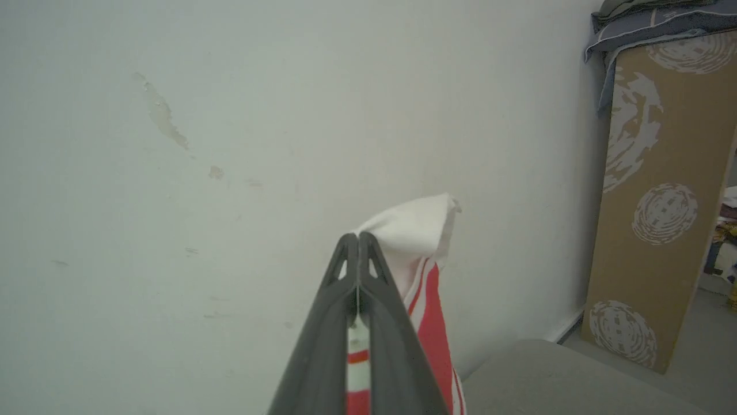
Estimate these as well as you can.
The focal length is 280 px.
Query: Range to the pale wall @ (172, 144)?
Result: approximately 32 cm
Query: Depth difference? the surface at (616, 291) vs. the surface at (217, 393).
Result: approximately 48 cm
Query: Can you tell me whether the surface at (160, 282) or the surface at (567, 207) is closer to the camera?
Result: the surface at (160, 282)
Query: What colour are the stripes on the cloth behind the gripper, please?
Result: The stripes are red and white.
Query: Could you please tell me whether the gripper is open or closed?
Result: The gripper looks closed, with its two fingertips meeting.
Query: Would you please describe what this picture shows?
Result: A dark two-fingered gripper is in front of a piece of cloth near a pale, marked wall, with a rounded grey surface below and a tall brown patterned panel with folded fabric at its top on the right.
